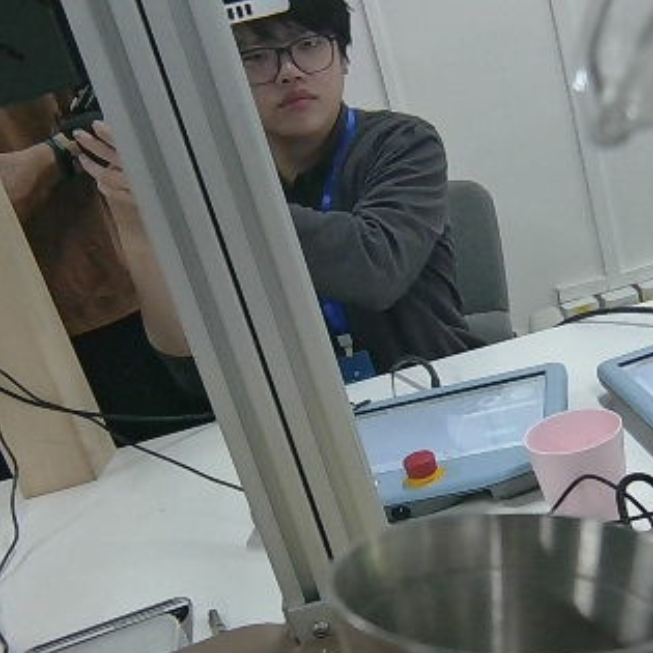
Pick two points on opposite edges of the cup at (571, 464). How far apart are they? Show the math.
True span ≈ 6.8 cm
Opposite edges: (533, 464), (625, 464)
Apparent span = 625 - 533 = 92 px
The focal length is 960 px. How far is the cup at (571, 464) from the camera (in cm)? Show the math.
Depth = focal length · true span / apparent span = 960 · 6.8 / 92 = 71.0 cm
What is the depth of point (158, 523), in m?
0.991
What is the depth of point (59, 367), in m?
1.137
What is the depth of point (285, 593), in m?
0.508
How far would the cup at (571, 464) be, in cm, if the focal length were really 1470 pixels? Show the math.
Depth = focal length · true span / apparent span = 1470 · 6.8 / 92 = 108.7 cm
